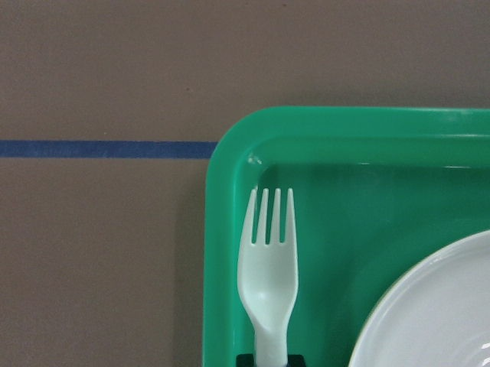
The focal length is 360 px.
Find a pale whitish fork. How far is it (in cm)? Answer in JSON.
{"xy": [267, 260], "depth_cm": 15.8}
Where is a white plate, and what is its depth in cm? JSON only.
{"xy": [436, 313], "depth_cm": 18.3}
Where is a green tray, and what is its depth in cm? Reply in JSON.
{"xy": [222, 229], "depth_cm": 16.6}
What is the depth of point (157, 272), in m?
0.20
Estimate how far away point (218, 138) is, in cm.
19.9
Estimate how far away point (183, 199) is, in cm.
19.9
